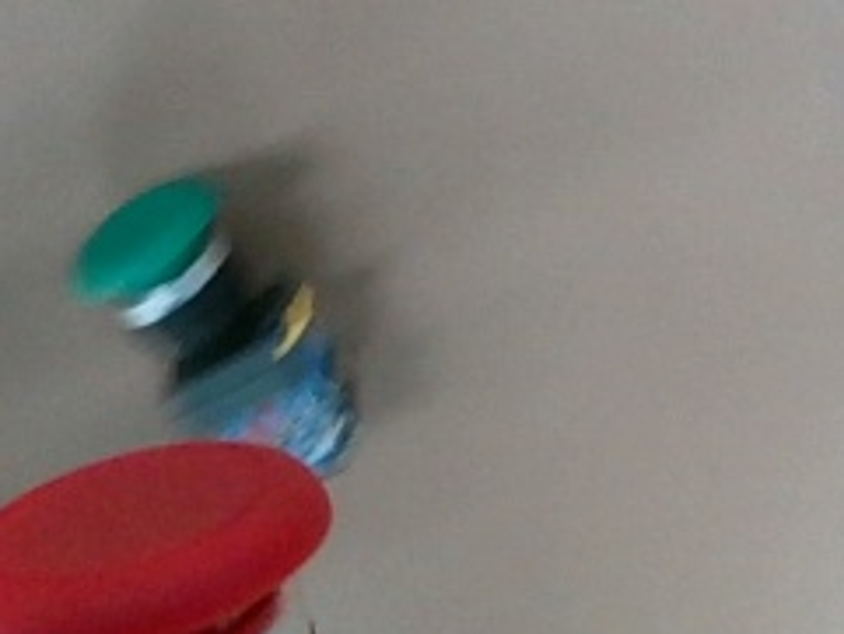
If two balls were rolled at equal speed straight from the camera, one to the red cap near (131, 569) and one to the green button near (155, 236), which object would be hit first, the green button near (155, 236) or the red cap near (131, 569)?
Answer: The red cap
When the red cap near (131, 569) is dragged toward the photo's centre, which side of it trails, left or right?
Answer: Left
